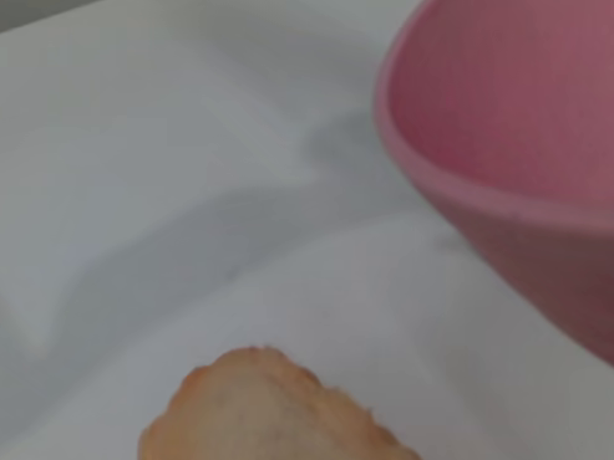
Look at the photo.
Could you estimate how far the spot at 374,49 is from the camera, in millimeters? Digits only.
457

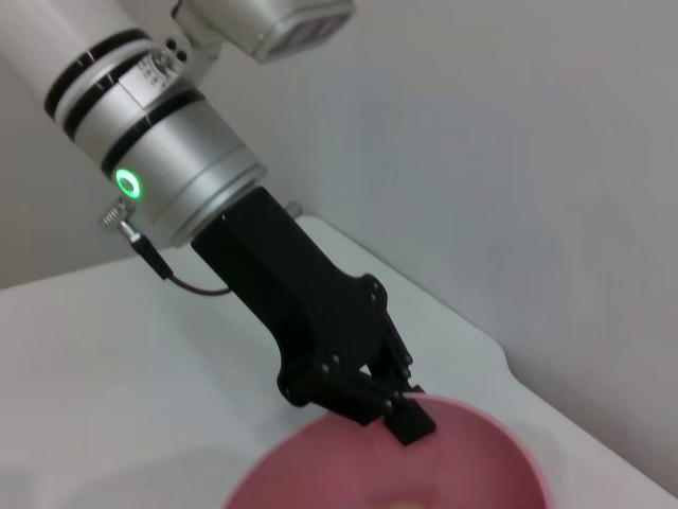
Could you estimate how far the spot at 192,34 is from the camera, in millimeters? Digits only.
295

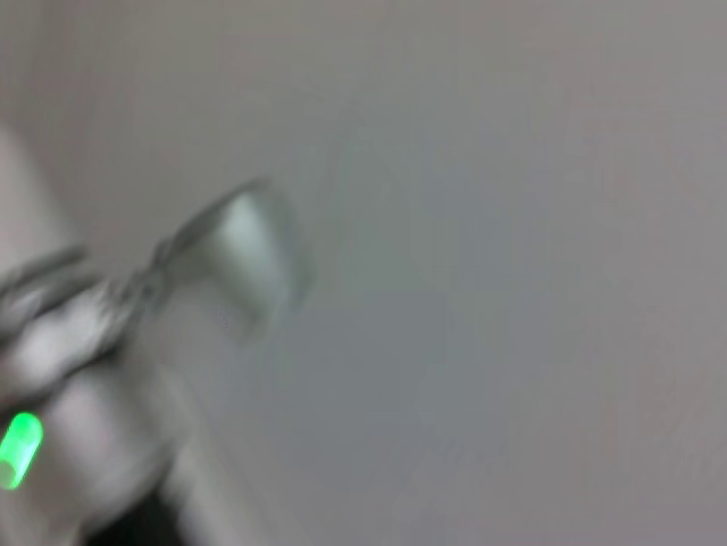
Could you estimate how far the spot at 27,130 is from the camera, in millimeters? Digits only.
864

